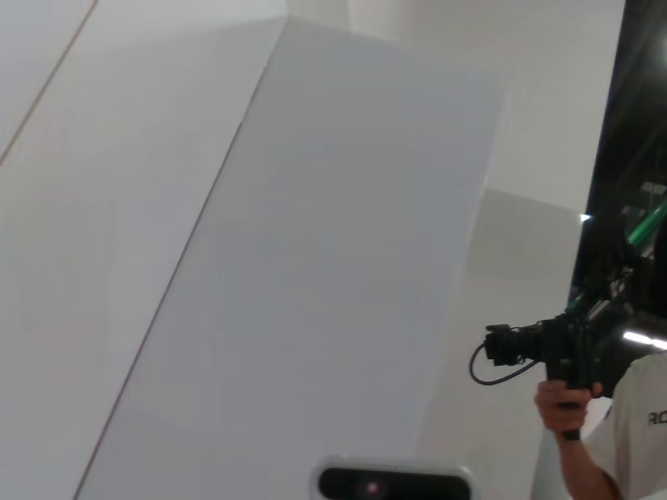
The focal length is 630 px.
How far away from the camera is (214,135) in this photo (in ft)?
2.992

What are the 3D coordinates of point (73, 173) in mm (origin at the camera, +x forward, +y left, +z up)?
(623, 246, 78)

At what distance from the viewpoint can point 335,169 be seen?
3.171ft

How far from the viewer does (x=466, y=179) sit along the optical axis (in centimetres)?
97.0

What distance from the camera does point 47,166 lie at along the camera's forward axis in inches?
23.01

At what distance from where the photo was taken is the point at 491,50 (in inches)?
93.75

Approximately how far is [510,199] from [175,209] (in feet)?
4.991

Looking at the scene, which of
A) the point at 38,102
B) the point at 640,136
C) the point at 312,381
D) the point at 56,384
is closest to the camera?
the point at 38,102

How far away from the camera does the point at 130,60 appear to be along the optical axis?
2.206ft

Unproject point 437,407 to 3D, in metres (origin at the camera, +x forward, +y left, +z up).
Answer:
(1.842, -0.319, -0.449)

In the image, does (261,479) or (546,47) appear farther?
(546,47)

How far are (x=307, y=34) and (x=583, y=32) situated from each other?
173.2 centimetres

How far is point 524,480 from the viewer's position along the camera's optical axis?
5.713ft

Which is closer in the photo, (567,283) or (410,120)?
(410,120)

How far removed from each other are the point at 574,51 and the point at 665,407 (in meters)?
1.675

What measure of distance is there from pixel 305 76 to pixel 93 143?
47.7cm

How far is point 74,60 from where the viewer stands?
586 mm

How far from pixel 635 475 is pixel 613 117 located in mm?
3842

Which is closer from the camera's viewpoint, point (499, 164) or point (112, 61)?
point (112, 61)

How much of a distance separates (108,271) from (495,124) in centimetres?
63.3

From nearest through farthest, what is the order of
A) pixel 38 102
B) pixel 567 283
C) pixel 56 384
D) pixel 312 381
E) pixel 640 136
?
1. pixel 38 102
2. pixel 56 384
3. pixel 312 381
4. pixel 567 283
5. pixel 640 136

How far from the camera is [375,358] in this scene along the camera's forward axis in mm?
851

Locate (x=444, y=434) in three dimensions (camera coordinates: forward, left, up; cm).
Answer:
(180.6, -33.3, -51.6)
